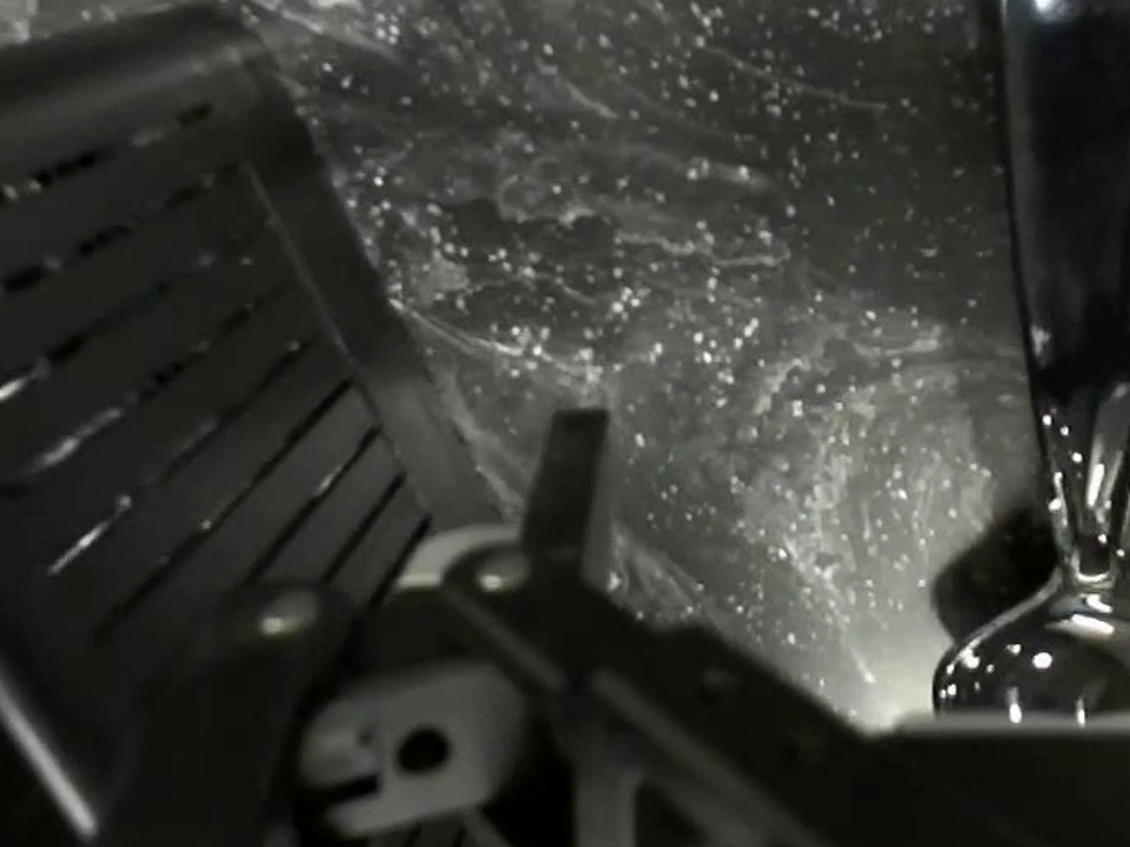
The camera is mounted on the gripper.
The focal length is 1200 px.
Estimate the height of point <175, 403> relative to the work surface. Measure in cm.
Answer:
It's 6.4 cm up.
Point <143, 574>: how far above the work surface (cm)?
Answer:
Its height is 8.5 cm.
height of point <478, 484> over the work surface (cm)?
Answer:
Its height is 0.0 cm.
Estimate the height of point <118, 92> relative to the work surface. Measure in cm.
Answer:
Its height is 4.1 cm.
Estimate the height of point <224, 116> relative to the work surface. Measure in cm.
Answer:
Its height is 2.1 cm.
